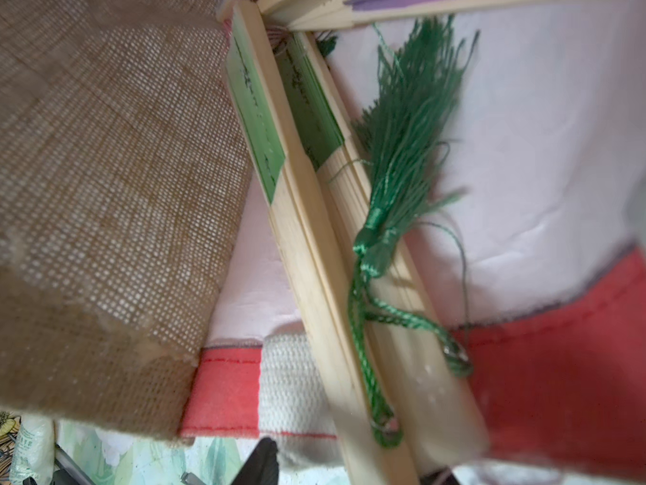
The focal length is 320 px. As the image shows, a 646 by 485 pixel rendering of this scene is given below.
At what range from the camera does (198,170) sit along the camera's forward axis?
15.7cm

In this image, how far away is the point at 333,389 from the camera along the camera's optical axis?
0.097m

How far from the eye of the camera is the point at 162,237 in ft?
0.467

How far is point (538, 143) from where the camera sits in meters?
0.087

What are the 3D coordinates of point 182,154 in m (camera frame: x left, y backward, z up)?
(0.063, -0.154, 0.037)

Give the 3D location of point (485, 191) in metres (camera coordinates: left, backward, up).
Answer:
(-0.049, -0.094, 0.014)

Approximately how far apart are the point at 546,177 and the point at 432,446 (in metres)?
0.079

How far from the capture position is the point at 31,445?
1.472 feet

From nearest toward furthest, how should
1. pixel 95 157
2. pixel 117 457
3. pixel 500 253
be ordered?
pixel 500 253, pixel 95 157, pixel 117 457

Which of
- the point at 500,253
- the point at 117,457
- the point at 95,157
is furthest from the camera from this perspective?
the point at 117,457

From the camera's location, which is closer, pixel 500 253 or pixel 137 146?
pixel 500 253

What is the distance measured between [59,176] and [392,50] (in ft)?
0.418

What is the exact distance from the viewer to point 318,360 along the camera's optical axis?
10.4 centimetres

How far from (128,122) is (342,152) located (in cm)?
9.3

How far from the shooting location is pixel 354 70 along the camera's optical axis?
0.142 meters

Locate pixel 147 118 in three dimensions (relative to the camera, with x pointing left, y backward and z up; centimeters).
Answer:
(7.5, -14.8, 4.9)

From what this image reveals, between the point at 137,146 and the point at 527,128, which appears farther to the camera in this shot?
the point at 137,146

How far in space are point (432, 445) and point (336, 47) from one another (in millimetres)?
153

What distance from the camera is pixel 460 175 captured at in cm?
10.0

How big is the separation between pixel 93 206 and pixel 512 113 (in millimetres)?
146

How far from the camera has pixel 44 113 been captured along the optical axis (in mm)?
123

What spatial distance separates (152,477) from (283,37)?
36.4 centimetres

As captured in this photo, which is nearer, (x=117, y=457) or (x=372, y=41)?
(x=372, y=41)
